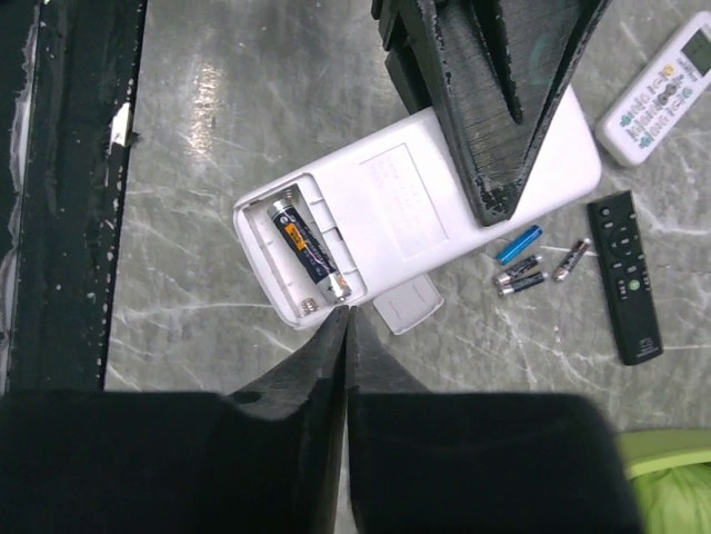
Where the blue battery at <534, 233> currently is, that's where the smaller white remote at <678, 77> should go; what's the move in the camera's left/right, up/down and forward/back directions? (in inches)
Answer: left: 4.5 in, then down: 4.9 in, then forward: 0.4 in
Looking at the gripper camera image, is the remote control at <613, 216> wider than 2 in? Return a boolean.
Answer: false
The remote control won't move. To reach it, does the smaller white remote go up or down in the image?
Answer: down
